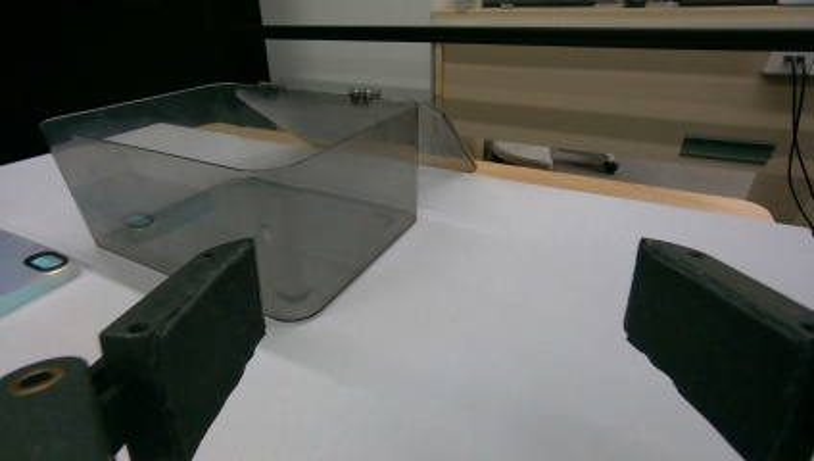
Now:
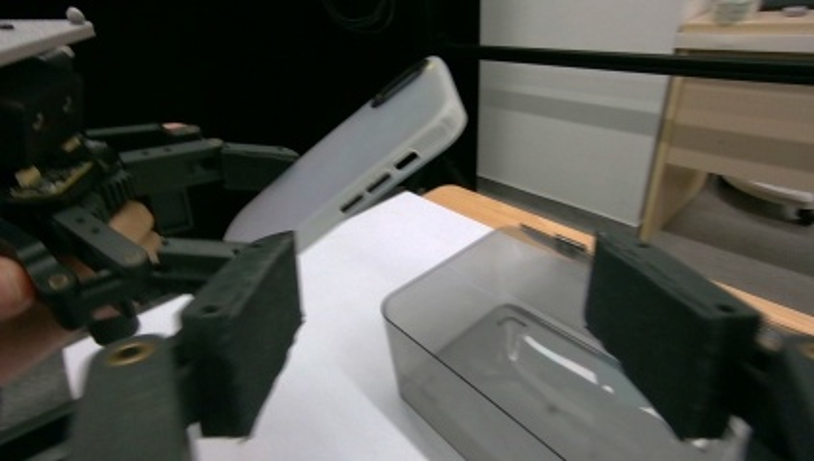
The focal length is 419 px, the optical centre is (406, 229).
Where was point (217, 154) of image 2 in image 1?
moved
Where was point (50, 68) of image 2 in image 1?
out of view
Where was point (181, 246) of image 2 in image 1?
moved
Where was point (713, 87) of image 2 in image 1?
[464, 65]
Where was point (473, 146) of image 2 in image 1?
hidden
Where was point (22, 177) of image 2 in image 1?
out of view
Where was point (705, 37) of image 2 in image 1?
[450, 20]
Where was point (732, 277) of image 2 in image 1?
hidden
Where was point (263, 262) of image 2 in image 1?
on the gripper
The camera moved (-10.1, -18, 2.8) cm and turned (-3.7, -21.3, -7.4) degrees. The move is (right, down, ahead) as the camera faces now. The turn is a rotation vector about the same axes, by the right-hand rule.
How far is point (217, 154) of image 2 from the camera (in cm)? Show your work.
Match in image 1: it moved, so can't triangulate
Estimated depth ≈ 21.9 cm
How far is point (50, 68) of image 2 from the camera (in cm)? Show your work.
Match in image 1: out of view, so can't triangulate
Estimated depth ≈ 16.5 cm
